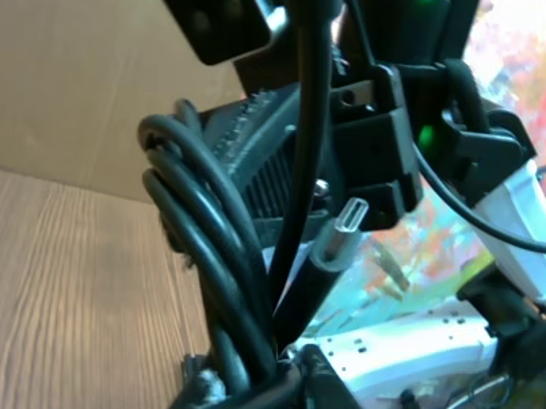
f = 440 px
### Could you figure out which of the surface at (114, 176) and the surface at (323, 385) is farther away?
The surface at (114, 176) is the farther one.

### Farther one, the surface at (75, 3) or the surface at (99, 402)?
The surface at (75, 3) is deeper.

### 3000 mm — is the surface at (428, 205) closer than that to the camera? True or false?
True

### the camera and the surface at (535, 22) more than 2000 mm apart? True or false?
False

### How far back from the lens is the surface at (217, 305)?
Estimated at 86 mm.

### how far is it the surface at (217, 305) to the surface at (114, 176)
My estimate is 815 mm.

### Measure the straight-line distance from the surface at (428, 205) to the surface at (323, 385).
Around 1156 mm.

